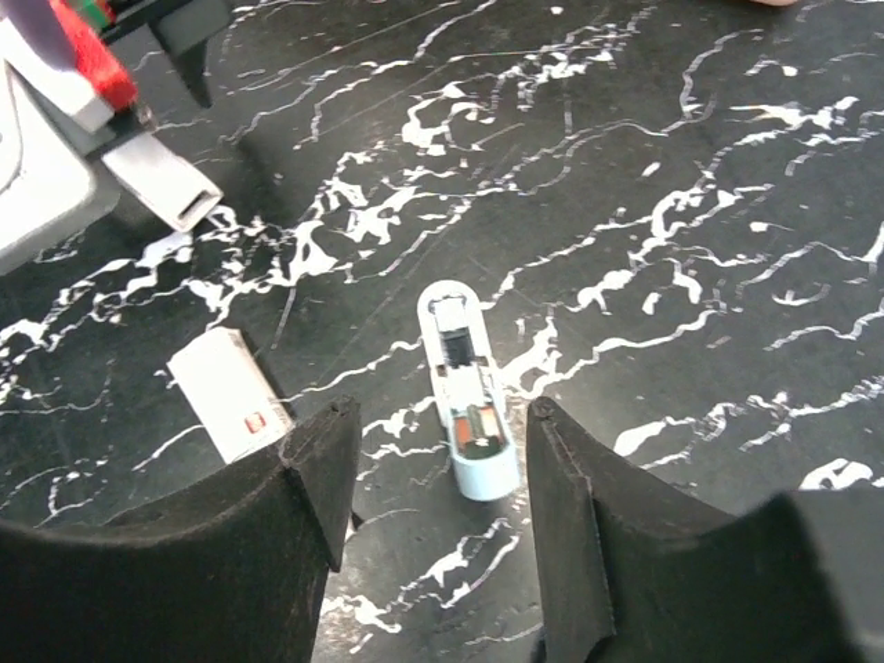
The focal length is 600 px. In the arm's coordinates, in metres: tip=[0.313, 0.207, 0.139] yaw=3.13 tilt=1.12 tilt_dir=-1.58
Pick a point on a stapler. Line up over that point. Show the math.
Stapler: pixel (467, 408)
Where the gripper would land: (451, 445)
Offset right in the picture: about 0.008 m
Offset up in the picture: about 0.014 m
Picture right, in the arm's axes = (cos(yaw), sin(yaw)) = (cos(3.13), sin(3.13)) = (-1.000, 0.012)
Picture up, in the arm's axes = (-sin(yaw), cos(yaw)) = (-0.012, -1.000)
Move = offset right * picture right + offset up * picture up = 0.008 * (-1.000, 0.012) + 0.014 * (-0.012, -1.000) = (-0.008, -0.014) m
Goal = tip + move = (0.313, 0.207) + (-0.008, -0.014) = (0.305, 0.193) m
Distance to move = sqrt((-0.008)^2 + (-0.014)^2) = 0.016 m
Lined up already (within 0.02 m)? 0.016 < 0.02, so yes
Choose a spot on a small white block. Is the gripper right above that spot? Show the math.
Small white block: pixel (231, 394)
Where the gripper would land: (451, 445)
Offset right in the picture: about -0.093 m
Offset up in the picture: about 0.021 m
Picture right, in the arm's axes = (cos(yaw), sin(yaw)) = (cos(3.13), sin(3.13)) = (-1.000, 0.012)
Picture up, in the arm's axes = (-sin(yaw), cos(yaw)) = (-0.012, -1.000)
Move = offset right * picture right + offset up * picture up = -0.093 * (-1.000, 0.012) + 0.021 * (-0.012, -1.000) = (0.093, -0.022) m
Goal = tip + move = (0.313, 0.207) + (0.093, -0.022) = (0.406, 0.185) m
Distance to move = sqrt(0.093^2 + (-0.022)^2) = 0.096 m
Lined up (within 0.02 m)? 0.096 >= 0.02, so no
